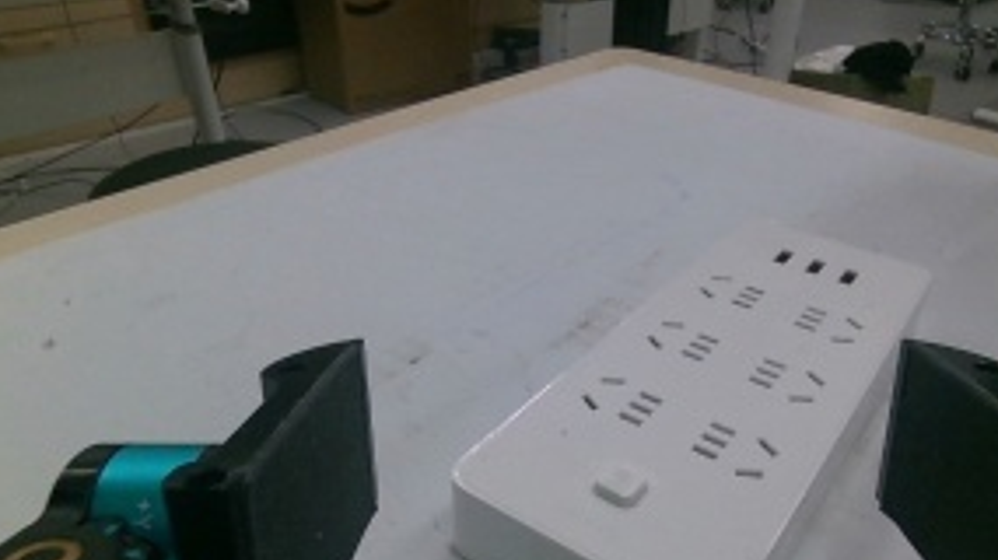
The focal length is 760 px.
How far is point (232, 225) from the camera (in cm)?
39.6
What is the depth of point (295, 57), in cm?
251.4
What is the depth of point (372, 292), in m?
0.347
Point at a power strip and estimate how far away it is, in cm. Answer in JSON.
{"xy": [639, 488], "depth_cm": 20.8}
